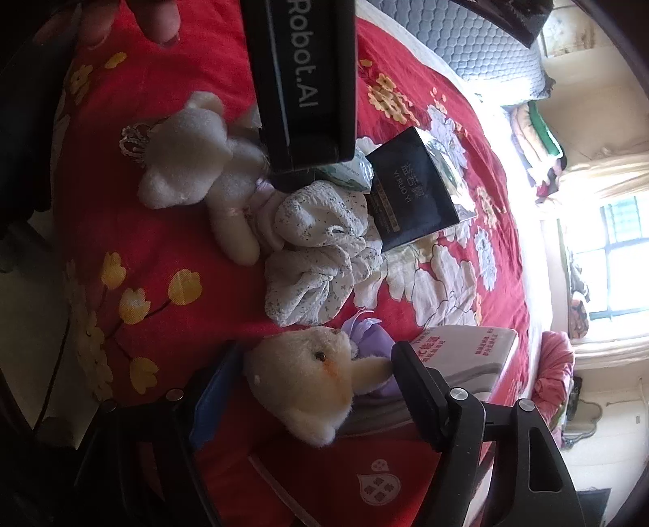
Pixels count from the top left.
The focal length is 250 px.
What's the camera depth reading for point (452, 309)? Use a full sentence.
In this image, the depth of point (452, 309) is roughly 23.0 centimeters.
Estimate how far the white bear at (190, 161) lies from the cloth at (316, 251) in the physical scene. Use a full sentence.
The Euclidean distance from the cloth at (316, 251) to the white bear at (190, 161) measures 6.7 centimeters.
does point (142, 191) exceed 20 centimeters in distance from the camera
Nope.
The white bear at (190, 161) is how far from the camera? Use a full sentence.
From the viewpoint of this photo, the white bear at (190, 161) is 8.2 centimeters away.
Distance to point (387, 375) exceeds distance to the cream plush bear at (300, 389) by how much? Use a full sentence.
Compared with the cream plush bear at (300, 389), point (387, 375) is farther from the lens by 2.0 centimeters.
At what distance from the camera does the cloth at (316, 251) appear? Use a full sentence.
The distance from the camera to the cloth at (316, 251) is 11.2 centimeters.
